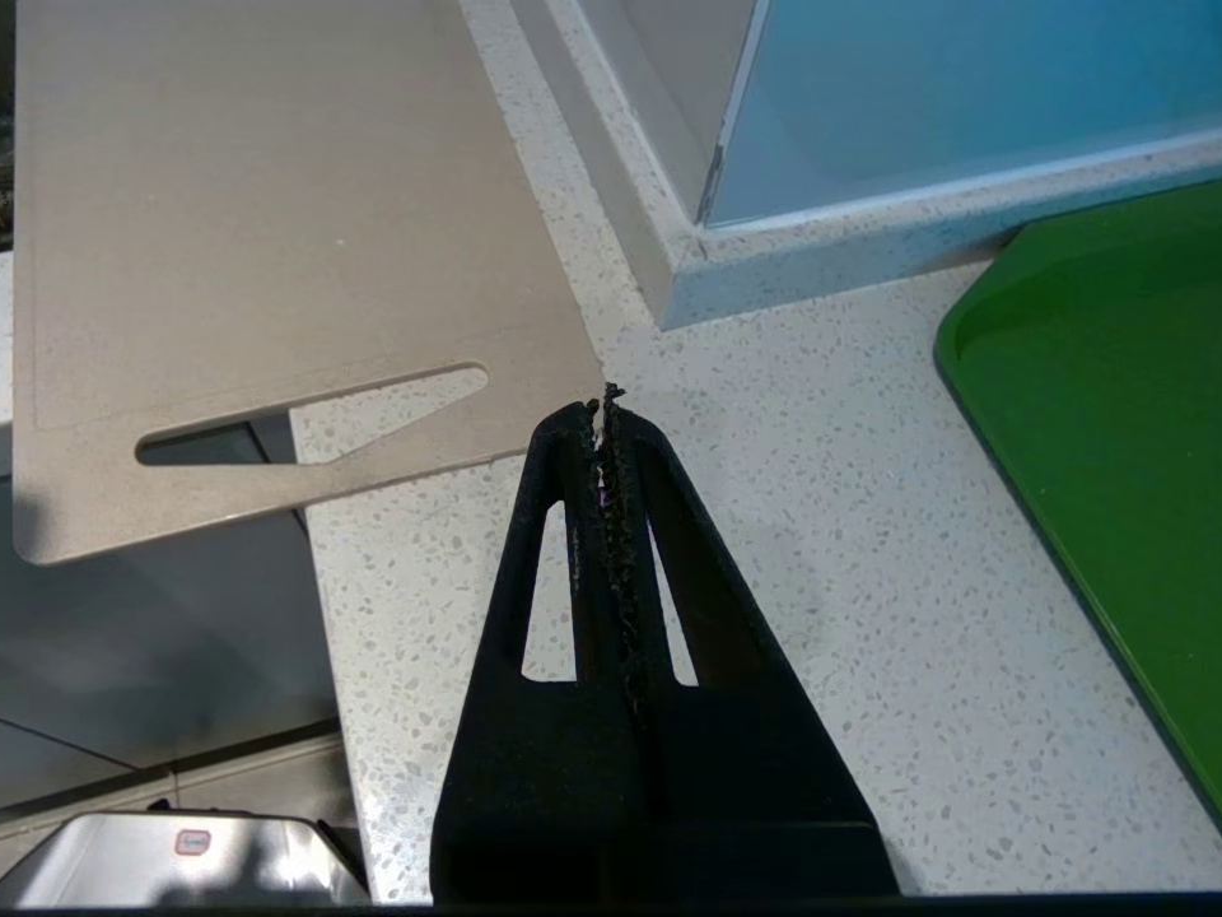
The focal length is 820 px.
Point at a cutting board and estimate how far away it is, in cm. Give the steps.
Location: (287, 252)
Edge pixels: (15, 281), (567, 281)
Span in the image = 567 - 15 = 552 px
Actual span: about 26.2 cm
Depth = focal length * actual span / span in the image = 820 * 26.2 / 552 = 38.9 cm
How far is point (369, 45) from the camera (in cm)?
45.9
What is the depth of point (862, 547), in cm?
33.0
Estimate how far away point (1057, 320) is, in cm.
38.5
